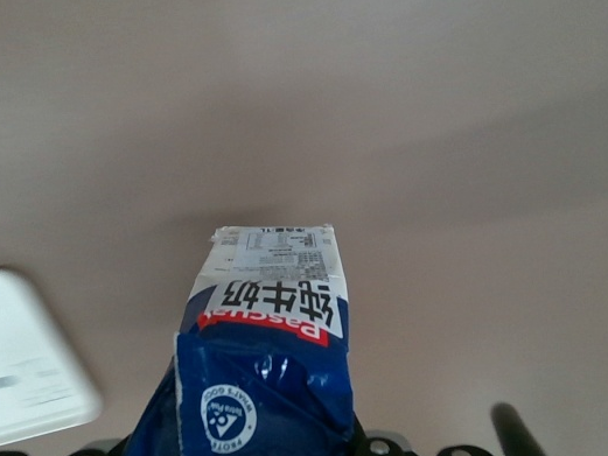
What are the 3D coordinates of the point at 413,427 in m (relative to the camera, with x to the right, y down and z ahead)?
(0.133, 0.242, 0.542)

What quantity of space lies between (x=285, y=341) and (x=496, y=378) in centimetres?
46.1

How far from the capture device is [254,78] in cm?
40.3

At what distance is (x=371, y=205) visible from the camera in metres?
0.443

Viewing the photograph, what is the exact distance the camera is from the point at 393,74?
401mm

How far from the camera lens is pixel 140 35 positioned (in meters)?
0.390

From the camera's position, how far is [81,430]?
0.549 metres

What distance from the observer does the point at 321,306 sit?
170mm

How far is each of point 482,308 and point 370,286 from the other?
0.123m

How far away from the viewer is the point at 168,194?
1.444 feet

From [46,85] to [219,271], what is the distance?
0.320 m

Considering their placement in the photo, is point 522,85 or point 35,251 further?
point 35,251

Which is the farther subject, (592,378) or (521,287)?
(592,378)

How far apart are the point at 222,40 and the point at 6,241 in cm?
30.6

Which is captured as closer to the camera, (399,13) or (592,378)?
(399,13)

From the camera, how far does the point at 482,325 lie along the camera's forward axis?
491 mm

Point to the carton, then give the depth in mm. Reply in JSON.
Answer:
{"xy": [268, 358], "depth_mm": 127}

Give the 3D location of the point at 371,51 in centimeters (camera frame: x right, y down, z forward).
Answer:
(5.8, -15.1, 39.4)
